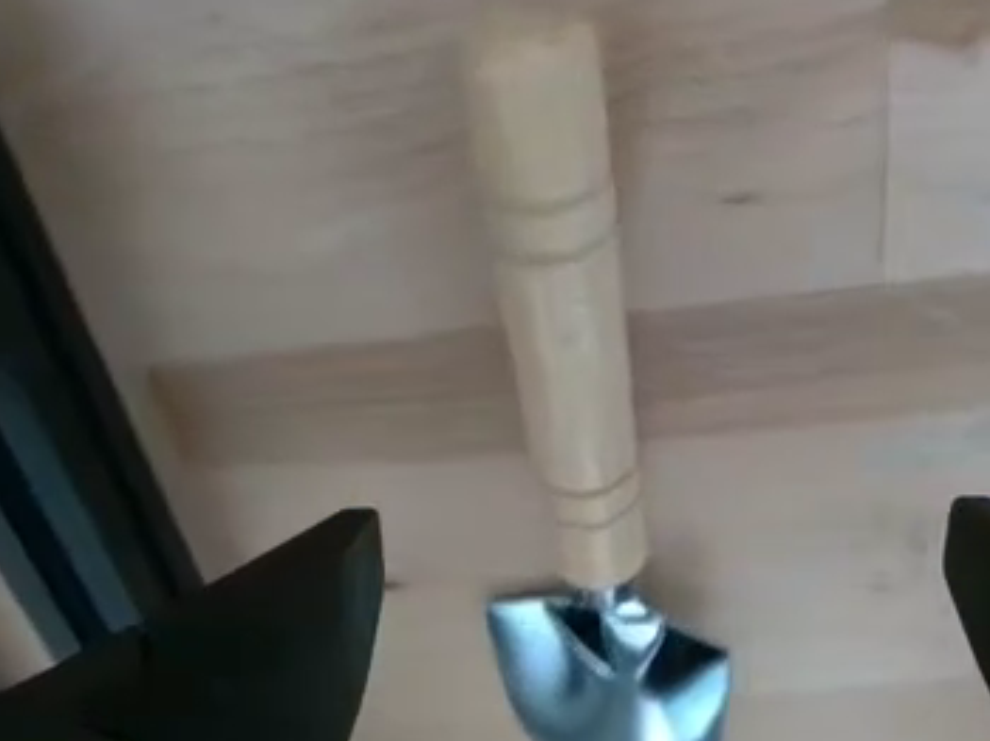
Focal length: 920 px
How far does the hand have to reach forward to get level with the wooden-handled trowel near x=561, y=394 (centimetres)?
4.5

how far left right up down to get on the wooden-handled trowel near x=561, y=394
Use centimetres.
left: 1.2; up: 0.0

